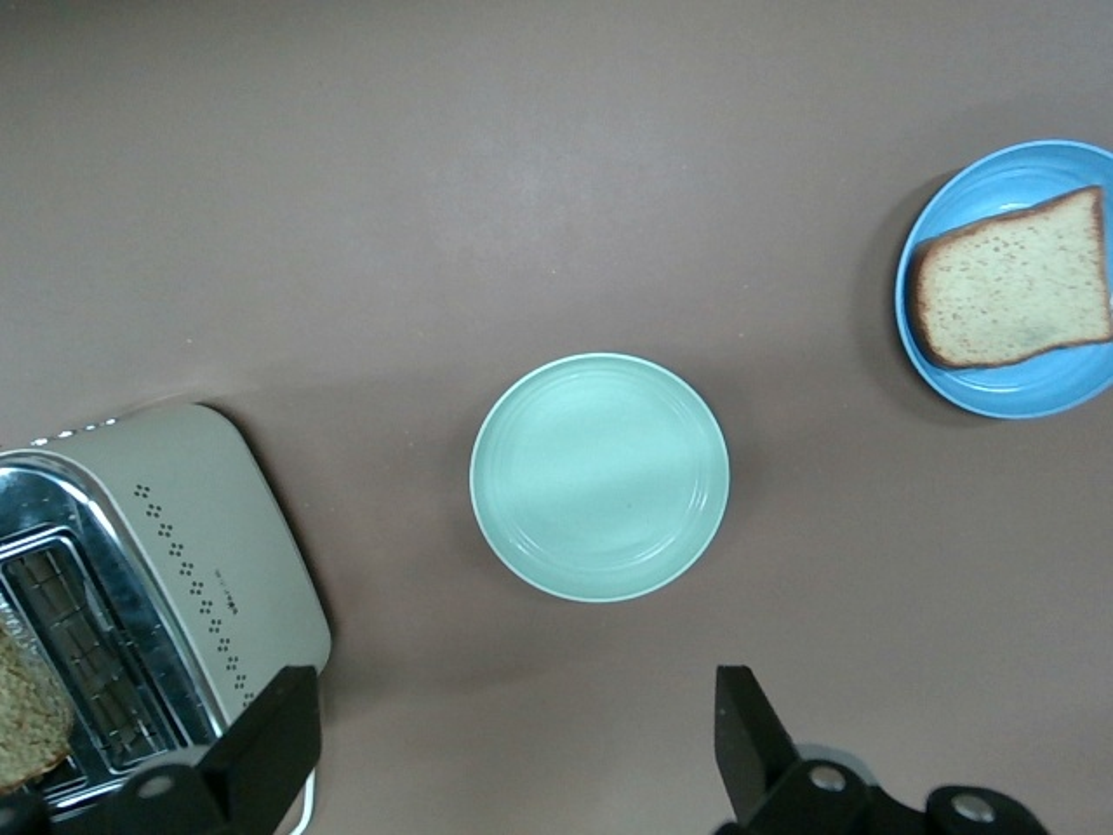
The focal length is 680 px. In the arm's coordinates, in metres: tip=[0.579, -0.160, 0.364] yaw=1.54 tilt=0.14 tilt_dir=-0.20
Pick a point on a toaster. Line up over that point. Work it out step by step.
Toaster: pixel (192, 524)
Where the gripper would land: (559, 398)
Offset right in the picture ≈ -0.230 m
Offset up in the picture ≈ -0.055 m
Picture right, in the arm's axes = (cos(yaw), sin(yaw)) = (cos(1.54), sin(1.54)) = (0.031, 1.000)
Picture up, in the arm's axes = (-sin(yaw), cos(yaw)) = (-1.000, 0.031)
Move = offset right × picture right + offset up × picture up = -0.230 × (0.031, 1.000) + (-0.055) × (-1.000, 0.031) = (0.048, -0.232) m
New position = tip + move = (0.579, -0.160) + (0.048, -0.232) = (0.627, -0.392) m
Length of the move = √(0.048² + (-0.232)²) = 0.237 m
Lined up before the move (within 0.02 m)? 0.237 ≥ 0.02, so no
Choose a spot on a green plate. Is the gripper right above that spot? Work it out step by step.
Green plate: pixel (599, 477)
Where the gripper would land: (559, 398)
Offset right in the picture ≈ 0.030 m
Offset up in the picture ≈ -0.064 m
Picture right, in the arm's axes = (cos(yaw), sin(yaw)) = (cos(1.54), sin(1.54)) = (0.031, 1.000)
Picture up, in the arm's axes = (-sin(yaw), cos(yaw)) = (-1.000, 0.031)
Move = offset right × picture right + offset up × picture up = 0.030 × (0.031, 1.000) + (-0.064) × (-1.000, 0.031) = (0.065, 0.028) m
New position = tip + move = (0.579, -0.160) + (0.065, 0.028) = (0.644, -0.132) m
Length of the move = √(0.065² + 0.028²) = 0.071 m
Lined up (within 0.02 m)? 0.071 ≥ 0.02, so no
